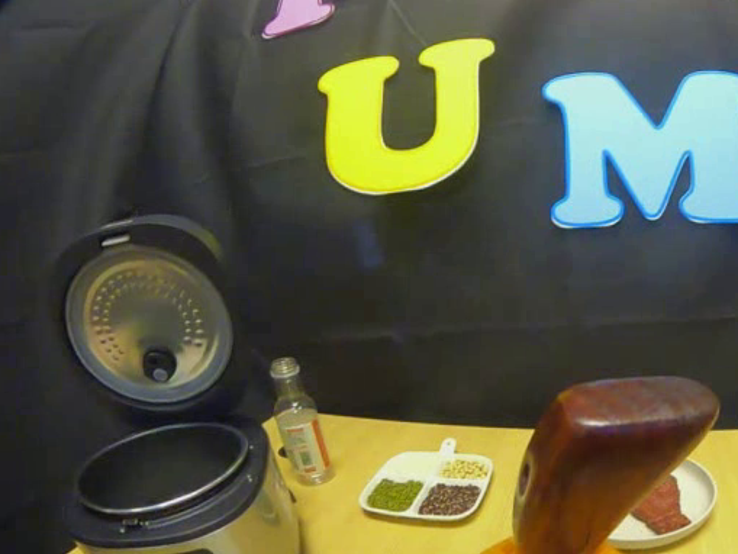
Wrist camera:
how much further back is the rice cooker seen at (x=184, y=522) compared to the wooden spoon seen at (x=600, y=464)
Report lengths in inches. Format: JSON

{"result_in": 8.7}

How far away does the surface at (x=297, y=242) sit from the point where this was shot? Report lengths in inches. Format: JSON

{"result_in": 37.0}

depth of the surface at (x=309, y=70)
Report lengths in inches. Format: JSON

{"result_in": 36.4}

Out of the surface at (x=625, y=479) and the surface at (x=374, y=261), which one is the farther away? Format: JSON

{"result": "surface at (x=374, y=261)"}

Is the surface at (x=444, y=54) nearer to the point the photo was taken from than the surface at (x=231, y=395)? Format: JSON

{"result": false}

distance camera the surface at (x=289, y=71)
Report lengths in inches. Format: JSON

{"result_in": 37.2}

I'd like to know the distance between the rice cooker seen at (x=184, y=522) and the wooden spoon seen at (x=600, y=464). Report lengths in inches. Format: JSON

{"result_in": 13.2}

